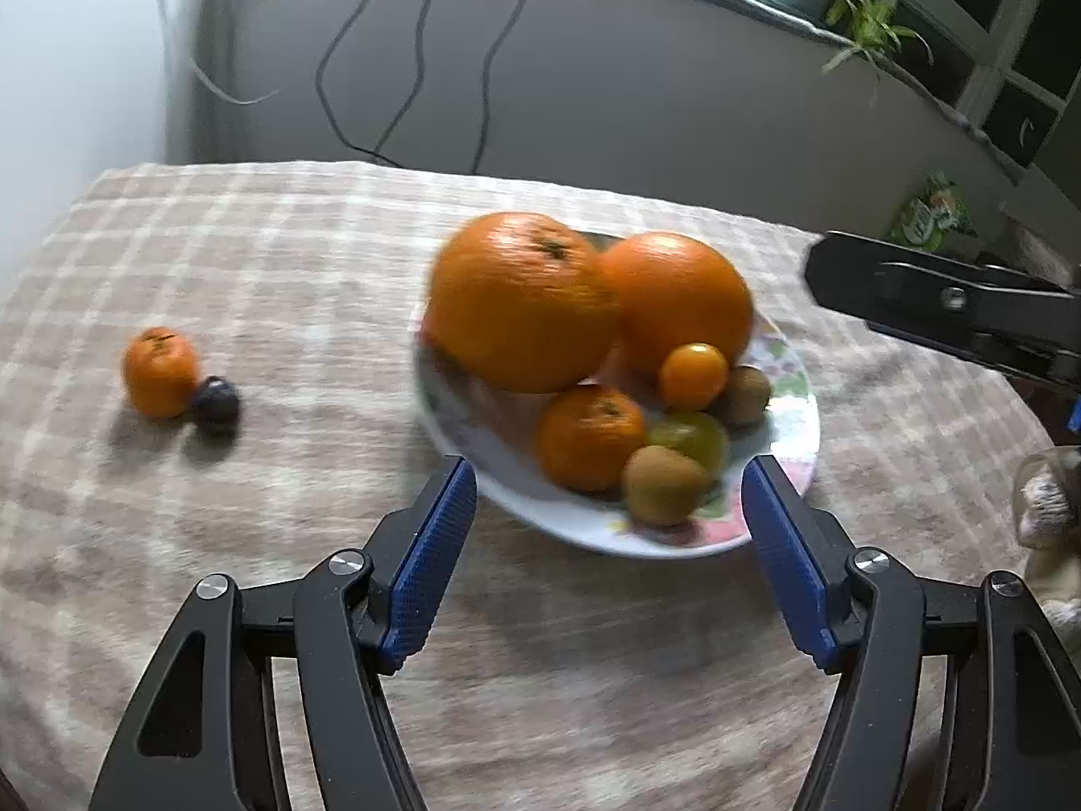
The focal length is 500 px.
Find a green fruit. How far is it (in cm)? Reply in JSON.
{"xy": [692, 433], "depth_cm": 17.7}
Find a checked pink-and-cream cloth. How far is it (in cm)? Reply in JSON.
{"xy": [589, 699], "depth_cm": 12.4}
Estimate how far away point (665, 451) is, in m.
0.158
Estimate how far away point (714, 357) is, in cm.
18.4
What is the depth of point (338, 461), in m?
0.161
